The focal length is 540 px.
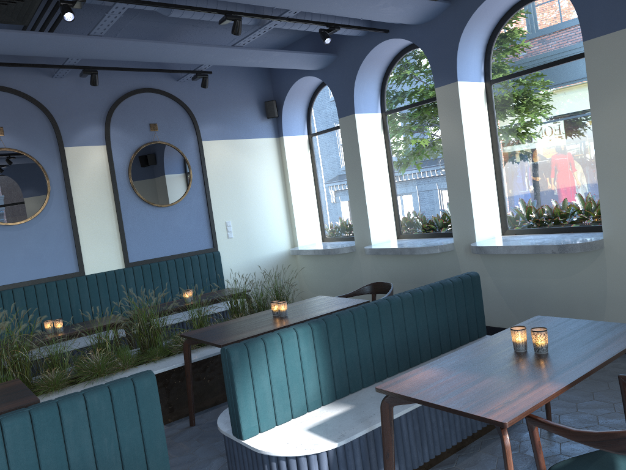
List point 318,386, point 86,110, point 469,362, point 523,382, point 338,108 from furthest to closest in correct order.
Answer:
point 338,108
point 86,110
point 318,386
point 469,362
point 523,382

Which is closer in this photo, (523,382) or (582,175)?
(523,382)

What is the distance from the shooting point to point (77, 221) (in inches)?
254

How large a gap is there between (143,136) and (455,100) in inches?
153

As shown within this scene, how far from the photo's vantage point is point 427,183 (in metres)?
6.75

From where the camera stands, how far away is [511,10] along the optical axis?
5531 millimetres

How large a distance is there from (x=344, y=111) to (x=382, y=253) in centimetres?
196

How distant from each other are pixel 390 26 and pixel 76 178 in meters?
4.09

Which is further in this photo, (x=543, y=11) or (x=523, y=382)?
(x=543, y=11)

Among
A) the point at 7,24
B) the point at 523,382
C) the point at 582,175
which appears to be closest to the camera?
the point at 523,382

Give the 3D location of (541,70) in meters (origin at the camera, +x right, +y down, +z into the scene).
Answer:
(2.28, -1.64, 5.40)

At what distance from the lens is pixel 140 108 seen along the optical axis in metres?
6.95

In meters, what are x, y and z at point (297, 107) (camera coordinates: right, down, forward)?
(-0.24, -1.93, 8.21)

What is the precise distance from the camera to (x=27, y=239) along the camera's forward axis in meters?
6.11

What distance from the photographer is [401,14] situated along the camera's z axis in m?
5.43

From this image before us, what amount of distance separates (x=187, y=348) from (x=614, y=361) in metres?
3.52

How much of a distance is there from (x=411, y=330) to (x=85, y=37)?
4.00m

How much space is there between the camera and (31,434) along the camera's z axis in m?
2.27

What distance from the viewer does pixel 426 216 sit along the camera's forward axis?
6.84 metres

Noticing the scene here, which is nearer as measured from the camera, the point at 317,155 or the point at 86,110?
the point at 86,110

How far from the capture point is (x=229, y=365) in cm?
287

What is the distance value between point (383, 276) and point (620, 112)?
332cm

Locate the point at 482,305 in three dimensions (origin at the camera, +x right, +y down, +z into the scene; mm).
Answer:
(1306, 539, 4173)
